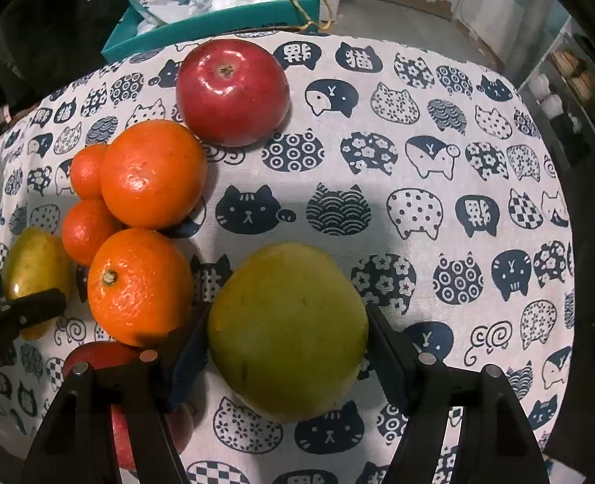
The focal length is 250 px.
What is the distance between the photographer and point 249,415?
4.57 inches

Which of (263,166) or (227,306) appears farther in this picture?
(263,166)

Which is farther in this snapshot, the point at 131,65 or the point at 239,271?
the point at 131,65

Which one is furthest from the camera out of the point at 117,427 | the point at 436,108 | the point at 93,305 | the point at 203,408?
the point at 436,108

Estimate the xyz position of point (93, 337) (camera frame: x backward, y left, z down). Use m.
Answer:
(-0.126, 0.146, 0.068)

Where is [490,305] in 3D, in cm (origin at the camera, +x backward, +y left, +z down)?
(-13.0, -13.2, 4.2)

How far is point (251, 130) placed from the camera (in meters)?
0.133

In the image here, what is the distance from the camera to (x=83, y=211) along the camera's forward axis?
11.1 centimetres

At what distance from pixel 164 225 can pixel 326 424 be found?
0.146 meters

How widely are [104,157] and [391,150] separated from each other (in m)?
0.186

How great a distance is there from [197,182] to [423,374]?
0.135 m

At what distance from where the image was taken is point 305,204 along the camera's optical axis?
0.506ft

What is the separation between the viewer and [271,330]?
0.255 ft

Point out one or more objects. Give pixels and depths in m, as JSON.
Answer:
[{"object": "bench", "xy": [439, 151], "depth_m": 0.159}, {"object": "big green fruit", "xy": [288, 339], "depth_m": 0.076}]

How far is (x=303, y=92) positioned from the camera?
16.4 cm

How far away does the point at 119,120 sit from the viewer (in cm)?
16.2

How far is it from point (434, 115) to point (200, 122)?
0.174m

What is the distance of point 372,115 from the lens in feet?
0.536
